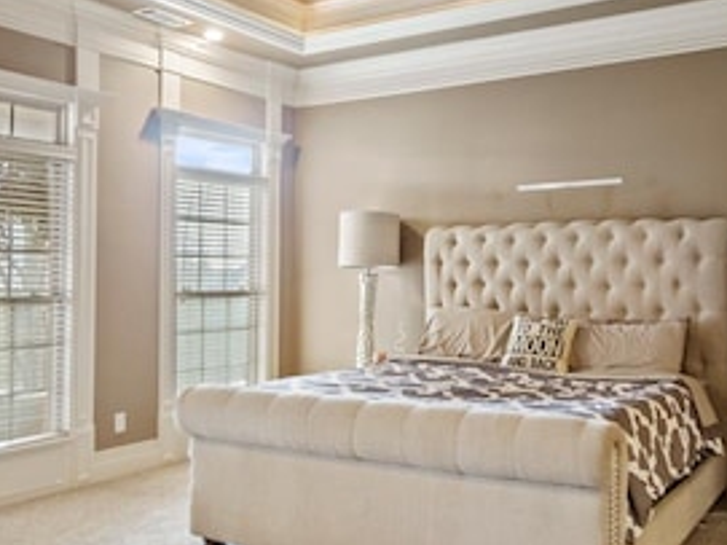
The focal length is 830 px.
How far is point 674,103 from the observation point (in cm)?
487

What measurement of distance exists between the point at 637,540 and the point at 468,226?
290 centimetres

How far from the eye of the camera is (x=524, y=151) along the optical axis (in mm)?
5461

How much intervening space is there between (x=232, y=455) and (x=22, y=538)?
1.19 meters

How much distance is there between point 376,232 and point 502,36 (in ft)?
5.11

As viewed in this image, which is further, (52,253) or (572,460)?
(52,253)

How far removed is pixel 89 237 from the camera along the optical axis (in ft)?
16.6

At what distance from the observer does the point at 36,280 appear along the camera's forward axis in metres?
4.86

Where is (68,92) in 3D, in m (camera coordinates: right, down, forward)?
(-1.70, -1.04, 4.92)

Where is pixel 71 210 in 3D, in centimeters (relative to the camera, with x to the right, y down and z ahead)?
(-170, -36, 498)

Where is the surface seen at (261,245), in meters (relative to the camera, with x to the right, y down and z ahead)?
(-0.75, -0.20, 6.30)

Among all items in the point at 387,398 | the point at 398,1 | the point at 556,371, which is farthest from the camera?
the point at 398,1

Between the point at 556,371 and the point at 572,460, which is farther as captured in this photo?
the point at 556,371

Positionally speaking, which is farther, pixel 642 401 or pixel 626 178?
pixel 626 178

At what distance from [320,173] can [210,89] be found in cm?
107

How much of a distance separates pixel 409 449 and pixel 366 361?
2.58 m

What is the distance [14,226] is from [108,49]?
125 centimetres

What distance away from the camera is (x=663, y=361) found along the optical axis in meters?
4.38

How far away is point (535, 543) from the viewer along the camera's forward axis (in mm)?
2917

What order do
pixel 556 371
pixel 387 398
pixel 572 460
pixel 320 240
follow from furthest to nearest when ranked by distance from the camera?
pixel 320 240 > pixel 556 371 > pixel 387 398 > pixel 572 460

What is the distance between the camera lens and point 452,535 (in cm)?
311

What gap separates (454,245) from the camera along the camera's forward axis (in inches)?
219

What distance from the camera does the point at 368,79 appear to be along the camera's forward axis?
6170 mm
